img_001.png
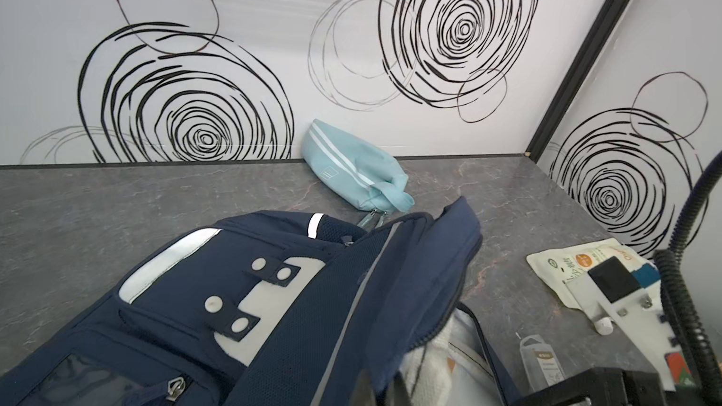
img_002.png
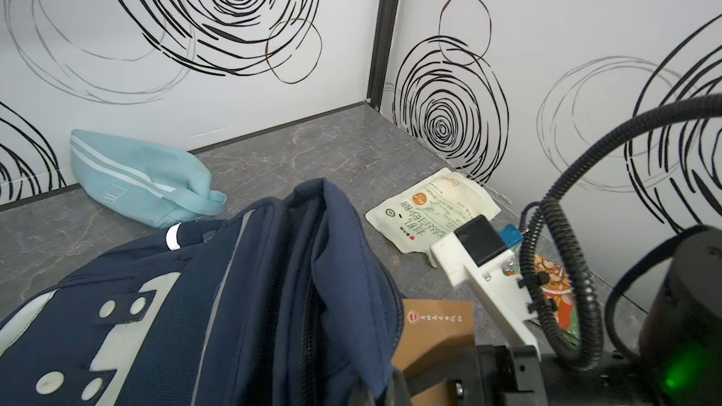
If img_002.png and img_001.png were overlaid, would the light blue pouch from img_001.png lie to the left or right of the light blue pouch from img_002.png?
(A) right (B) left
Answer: (A)
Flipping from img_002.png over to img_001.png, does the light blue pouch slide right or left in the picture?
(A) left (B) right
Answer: (B)
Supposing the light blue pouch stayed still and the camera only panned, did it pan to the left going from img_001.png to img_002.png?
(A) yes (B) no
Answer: (B)
